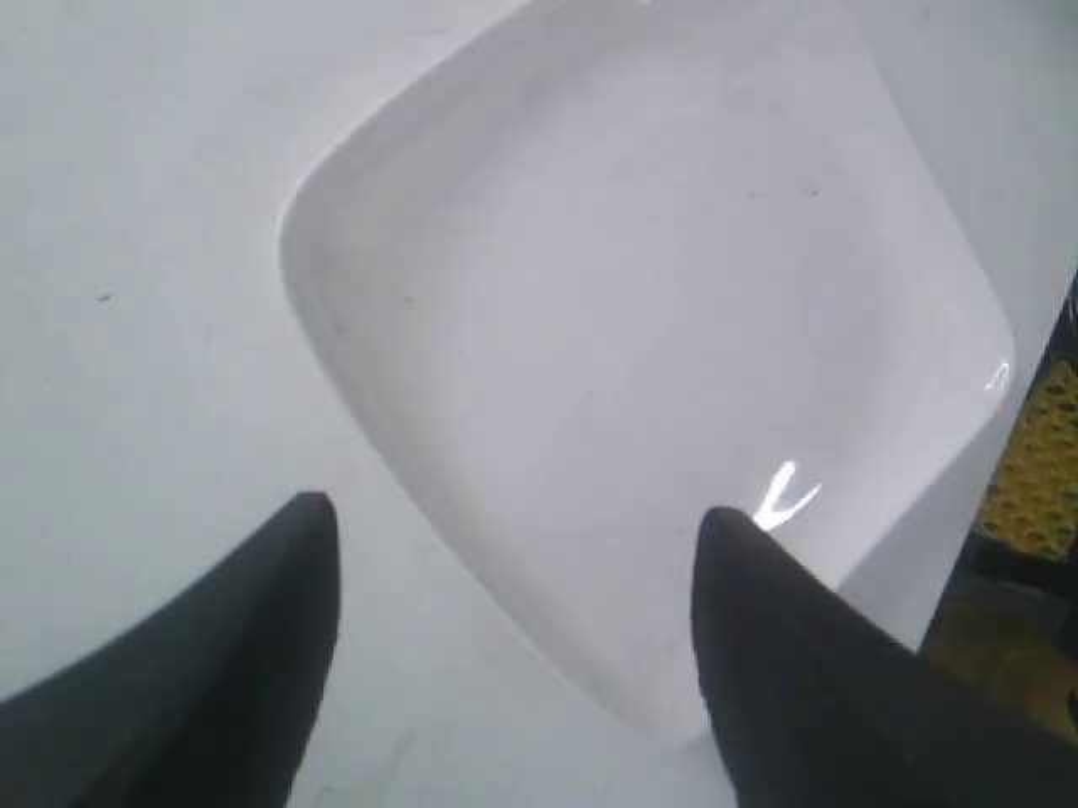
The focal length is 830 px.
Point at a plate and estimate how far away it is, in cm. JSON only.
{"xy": [674, 302], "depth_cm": 29.8}
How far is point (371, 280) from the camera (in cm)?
25.5
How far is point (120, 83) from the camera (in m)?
0.230
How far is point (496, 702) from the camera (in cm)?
27.0
